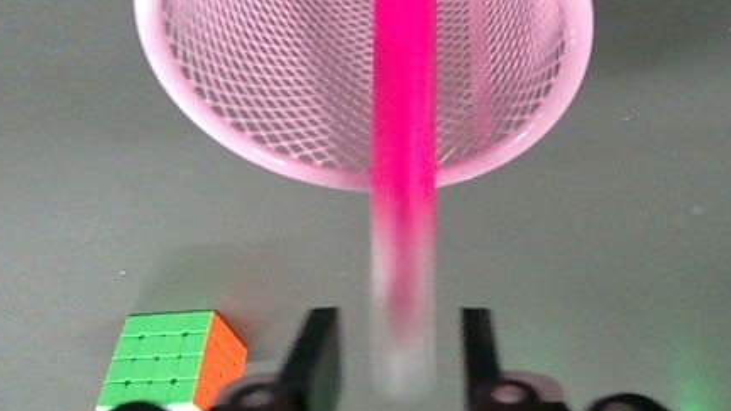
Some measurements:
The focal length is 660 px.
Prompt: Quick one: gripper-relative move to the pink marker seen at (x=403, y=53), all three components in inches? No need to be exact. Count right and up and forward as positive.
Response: [+0, +3, -1]

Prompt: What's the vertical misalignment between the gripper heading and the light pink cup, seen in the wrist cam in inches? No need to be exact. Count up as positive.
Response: +3

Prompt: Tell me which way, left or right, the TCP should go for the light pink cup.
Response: left

